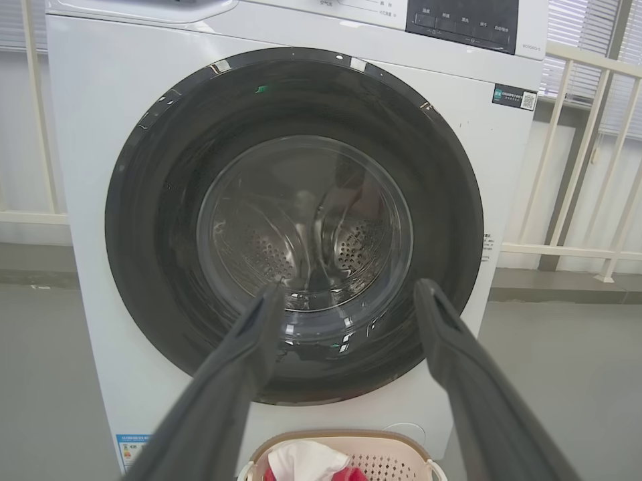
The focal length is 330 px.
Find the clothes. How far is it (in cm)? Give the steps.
Position in the image: (306, 461)
Endpoints: (267, 460), (350, 460)
Size in pixels = 350 - 267 = 83 px
Physical size ~ 13.2 cm
Distance from the camera = focal length * physical size / size in pixels = 330 * 13.2 / 83 = 52.5 cm
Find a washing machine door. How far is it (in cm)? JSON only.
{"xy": [153, 221], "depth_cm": 40.2}
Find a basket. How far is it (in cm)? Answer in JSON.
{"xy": [340, 436], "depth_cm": 58.0}
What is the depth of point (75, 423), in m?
0.695
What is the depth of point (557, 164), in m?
1.672
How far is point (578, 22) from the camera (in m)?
1.370
